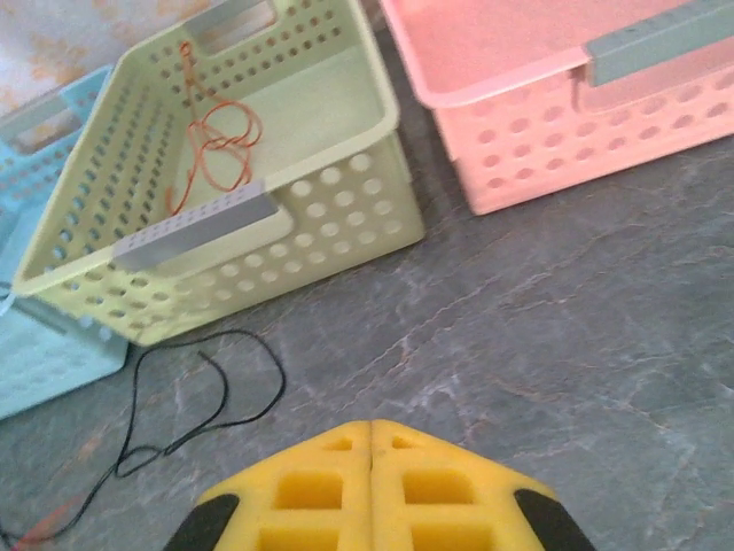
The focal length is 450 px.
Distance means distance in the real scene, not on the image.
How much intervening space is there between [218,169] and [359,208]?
0.21m

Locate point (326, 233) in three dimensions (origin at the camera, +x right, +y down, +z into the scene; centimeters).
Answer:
(-2.3, -1.9, 22.9)

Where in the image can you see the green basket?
(195,224)

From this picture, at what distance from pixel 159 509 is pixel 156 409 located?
5.7cm

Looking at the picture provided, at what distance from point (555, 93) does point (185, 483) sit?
0.25m

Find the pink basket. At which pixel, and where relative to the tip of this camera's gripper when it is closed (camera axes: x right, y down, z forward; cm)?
(660,40), offset (10.5, -11.9, 6.8)

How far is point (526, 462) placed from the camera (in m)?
0.17

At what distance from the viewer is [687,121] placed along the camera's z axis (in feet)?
0.68

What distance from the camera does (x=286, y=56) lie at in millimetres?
420

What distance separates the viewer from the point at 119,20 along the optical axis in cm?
40.2

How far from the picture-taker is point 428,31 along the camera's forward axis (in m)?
0.38

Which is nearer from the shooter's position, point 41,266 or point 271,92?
point 41,266

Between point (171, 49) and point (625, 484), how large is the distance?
458 mm

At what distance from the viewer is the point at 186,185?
0.38 m

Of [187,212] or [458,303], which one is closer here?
[187,212]

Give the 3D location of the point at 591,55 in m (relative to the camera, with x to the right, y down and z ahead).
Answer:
(0.082, -0.080, 0.165)

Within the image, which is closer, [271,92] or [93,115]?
[93,115]

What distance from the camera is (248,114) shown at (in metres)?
0.41

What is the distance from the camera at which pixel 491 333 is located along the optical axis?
20.7 cm
